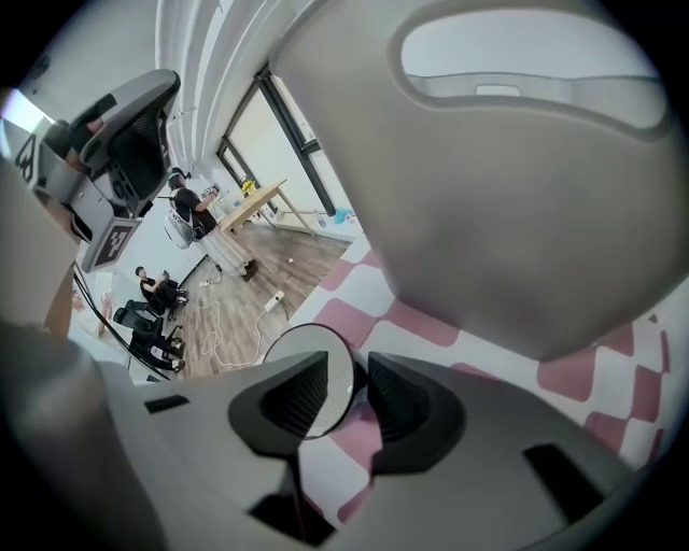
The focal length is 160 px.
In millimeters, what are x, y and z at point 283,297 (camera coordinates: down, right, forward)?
(223, -536, 1349)

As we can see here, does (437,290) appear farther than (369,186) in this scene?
Yes

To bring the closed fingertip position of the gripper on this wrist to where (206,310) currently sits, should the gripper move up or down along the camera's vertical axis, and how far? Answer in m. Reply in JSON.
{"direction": "down", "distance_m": 0.454}

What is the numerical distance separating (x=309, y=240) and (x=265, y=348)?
3.933ft

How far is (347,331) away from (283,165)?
79.42 inches

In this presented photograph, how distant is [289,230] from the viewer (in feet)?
7.063

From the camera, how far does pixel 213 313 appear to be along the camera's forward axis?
1.607 metres

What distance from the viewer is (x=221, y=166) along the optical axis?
7.427 ft

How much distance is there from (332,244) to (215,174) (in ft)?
9.536

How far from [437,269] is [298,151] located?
1655 millimetres

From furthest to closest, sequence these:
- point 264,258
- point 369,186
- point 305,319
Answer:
point 264,258 → point 305,319 → point 369,186

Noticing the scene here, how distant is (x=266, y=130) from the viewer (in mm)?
1265

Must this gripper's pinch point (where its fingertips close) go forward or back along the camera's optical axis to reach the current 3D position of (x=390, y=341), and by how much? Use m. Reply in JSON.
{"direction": "forward", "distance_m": 0.055}

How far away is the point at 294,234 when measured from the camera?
2033mm

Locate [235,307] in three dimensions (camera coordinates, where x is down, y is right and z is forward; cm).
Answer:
(37.8, -117.9, 152.1)

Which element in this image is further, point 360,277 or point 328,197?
point 328,197

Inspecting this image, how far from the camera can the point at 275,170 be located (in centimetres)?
175.2

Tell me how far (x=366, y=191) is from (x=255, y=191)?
6.818ft

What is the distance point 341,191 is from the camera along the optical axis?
1.484 metres

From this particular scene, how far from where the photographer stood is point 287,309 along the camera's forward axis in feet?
4.102

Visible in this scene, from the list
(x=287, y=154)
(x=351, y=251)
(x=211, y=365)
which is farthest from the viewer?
(x=287, y=154)

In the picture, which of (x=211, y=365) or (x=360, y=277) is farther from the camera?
(x=211, y=365)

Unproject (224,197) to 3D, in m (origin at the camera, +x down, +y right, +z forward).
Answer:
(-0.673, -1.087, 1.183)

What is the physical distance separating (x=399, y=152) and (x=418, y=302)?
13.6 centimetres

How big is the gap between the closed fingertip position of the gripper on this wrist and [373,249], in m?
0.087

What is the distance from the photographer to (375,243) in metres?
0.129

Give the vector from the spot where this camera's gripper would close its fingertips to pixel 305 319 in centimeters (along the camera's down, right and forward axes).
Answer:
(1.7, -5.2, 12.3)
